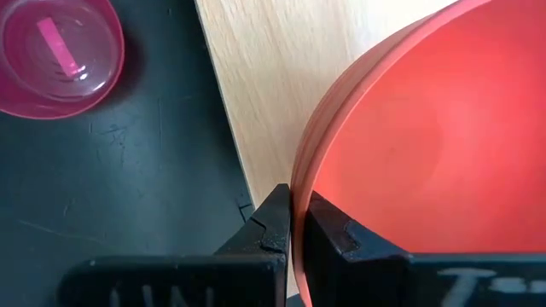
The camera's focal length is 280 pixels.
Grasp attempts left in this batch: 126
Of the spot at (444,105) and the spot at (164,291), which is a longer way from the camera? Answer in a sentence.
Between the spot at (444,105) and the spot at (164,291), the more distant from the lens is the spot at (444,105).
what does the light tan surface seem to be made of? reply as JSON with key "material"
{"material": "wood"}
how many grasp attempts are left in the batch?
126 grasp attempts
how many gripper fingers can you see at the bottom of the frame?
There are two gripper fingers.
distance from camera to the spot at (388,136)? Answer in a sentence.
The distance between the camera and the spot at (388,136) comes out to 12.8cm.
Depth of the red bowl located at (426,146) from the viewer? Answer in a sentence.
The camera sees the red bowl located at (426,146) at a depth of 13.4cm.
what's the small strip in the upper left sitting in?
The pink strip is inside the magenta bowl.
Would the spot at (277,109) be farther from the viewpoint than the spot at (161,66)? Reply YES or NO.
NO.
